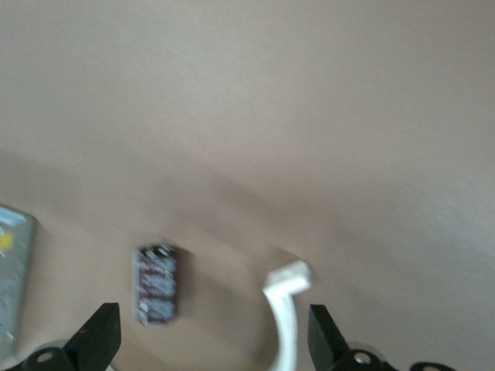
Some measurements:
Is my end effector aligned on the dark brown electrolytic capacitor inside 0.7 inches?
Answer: no
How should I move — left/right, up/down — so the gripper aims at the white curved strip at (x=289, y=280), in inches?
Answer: right: 1.7 inches, up: 0.6 inches
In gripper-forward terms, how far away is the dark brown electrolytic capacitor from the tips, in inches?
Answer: about 1.4 inches
